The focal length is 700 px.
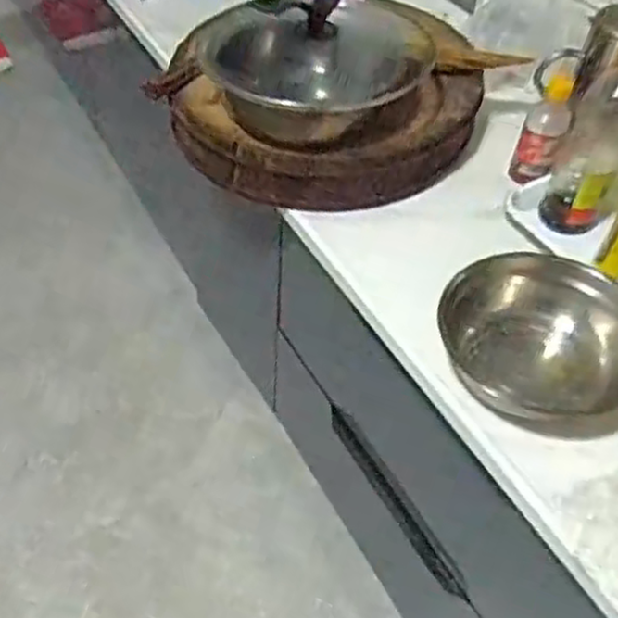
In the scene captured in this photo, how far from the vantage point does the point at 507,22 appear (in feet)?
4.213

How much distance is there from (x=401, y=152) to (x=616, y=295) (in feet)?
1.197

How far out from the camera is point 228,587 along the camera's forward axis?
4.710 ft

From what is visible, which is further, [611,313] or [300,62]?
[300,62]

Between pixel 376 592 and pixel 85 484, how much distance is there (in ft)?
2.357

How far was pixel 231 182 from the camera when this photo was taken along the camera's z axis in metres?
1.073

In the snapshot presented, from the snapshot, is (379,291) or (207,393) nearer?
(379,291)

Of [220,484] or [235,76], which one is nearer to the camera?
[235,76]

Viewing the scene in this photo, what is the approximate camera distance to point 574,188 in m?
1.041

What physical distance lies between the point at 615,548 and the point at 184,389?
4.146ft

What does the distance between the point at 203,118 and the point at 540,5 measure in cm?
61.6

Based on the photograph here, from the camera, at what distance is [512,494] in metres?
0.794

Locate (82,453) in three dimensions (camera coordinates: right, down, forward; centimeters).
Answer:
(-56.3, 36.0, 166.6)

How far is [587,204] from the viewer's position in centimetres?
105.4

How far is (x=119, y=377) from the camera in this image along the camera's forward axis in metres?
1.835

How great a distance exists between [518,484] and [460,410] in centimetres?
11.5

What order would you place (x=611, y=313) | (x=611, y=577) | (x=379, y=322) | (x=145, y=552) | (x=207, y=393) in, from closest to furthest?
(x=611, y=577) → (x=611, y=313) → (x=379, y=322) → (x=145, y=552) → (x=207, y=393)

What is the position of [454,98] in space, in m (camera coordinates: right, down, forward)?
(0.196, -0.288, 1.036)

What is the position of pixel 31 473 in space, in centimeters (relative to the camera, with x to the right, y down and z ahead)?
(-68.0, 40.5, 162.4)

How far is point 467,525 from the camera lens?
149.2cm

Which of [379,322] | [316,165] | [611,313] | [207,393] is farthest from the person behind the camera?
[207,393]

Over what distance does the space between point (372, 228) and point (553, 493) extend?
444mm

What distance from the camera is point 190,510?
1556mm
